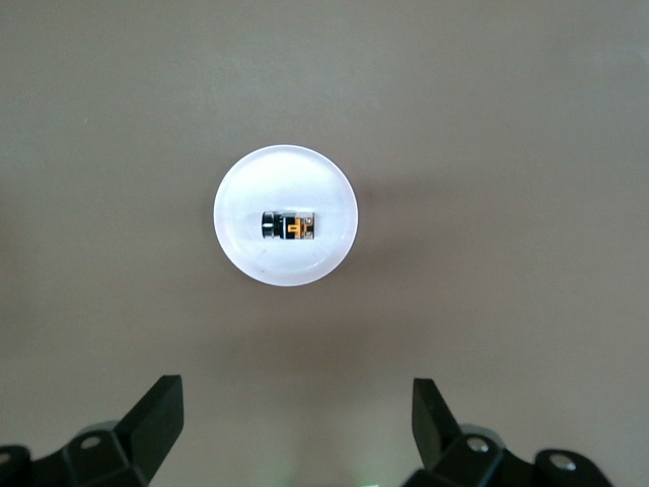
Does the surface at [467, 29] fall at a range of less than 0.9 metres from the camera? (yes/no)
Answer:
yes
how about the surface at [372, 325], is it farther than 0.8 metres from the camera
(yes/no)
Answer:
no
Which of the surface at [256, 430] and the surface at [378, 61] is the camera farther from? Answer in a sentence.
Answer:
It would be the surface at [256, 430].
